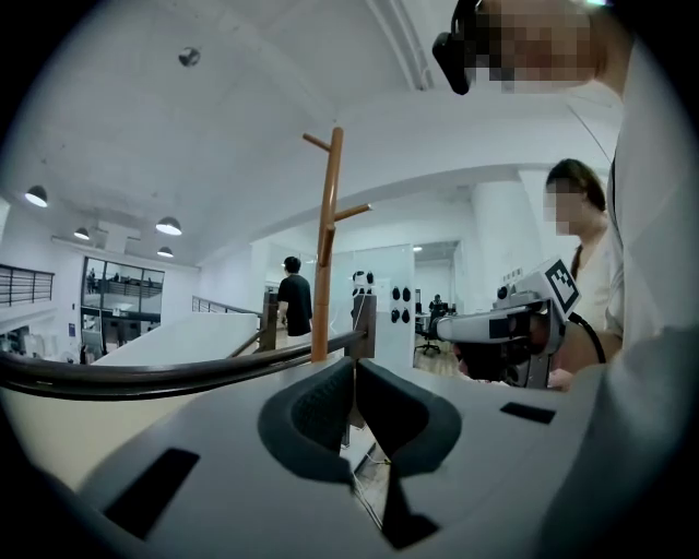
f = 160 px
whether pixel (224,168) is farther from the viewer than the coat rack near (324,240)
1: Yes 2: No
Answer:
1
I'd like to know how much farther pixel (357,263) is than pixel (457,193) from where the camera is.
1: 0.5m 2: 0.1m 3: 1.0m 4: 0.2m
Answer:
3
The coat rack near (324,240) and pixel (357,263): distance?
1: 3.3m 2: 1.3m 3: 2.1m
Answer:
1
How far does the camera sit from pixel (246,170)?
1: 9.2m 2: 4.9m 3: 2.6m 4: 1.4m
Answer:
3
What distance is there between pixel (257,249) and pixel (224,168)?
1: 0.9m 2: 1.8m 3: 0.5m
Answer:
2
